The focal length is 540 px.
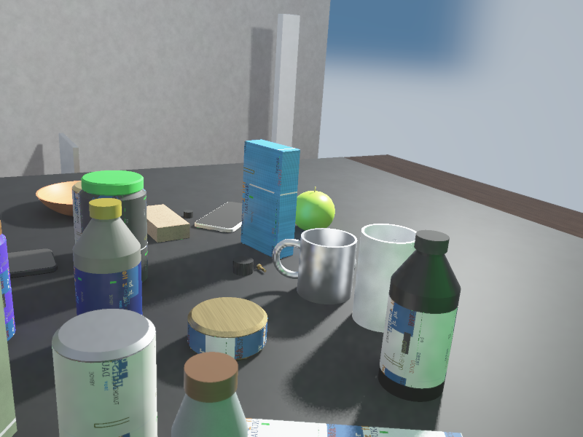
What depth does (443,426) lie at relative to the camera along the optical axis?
477mm

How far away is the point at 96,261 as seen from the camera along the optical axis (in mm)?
513

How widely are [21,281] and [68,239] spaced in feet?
0.51

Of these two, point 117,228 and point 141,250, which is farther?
point 141,250

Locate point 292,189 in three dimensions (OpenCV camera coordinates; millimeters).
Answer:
(2, -44, 802)

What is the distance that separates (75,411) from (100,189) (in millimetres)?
345

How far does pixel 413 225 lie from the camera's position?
102.8 centimetres

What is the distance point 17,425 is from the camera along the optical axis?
1.456ft

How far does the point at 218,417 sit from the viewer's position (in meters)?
0.30

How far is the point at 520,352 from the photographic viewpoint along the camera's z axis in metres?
0.61

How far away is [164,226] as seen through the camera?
2.813ft

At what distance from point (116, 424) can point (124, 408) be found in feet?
0.04

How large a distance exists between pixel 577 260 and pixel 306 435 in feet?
2.29

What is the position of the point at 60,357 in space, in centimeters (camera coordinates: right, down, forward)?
(-14.6, 8.7, 34.0)

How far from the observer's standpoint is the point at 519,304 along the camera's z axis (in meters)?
0.72

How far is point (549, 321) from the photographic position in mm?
683

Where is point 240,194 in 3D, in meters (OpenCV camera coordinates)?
(-0.110, -0.051, 1.156)

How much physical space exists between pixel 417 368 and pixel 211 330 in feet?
0.66

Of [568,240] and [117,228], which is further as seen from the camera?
[568,240]

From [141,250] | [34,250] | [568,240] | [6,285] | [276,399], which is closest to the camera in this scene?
[276,399]

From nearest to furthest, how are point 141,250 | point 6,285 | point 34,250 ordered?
point 6,285 → point 141,250 → point 34,250

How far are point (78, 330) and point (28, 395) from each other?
0.17m

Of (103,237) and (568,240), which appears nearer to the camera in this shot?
(103,237)
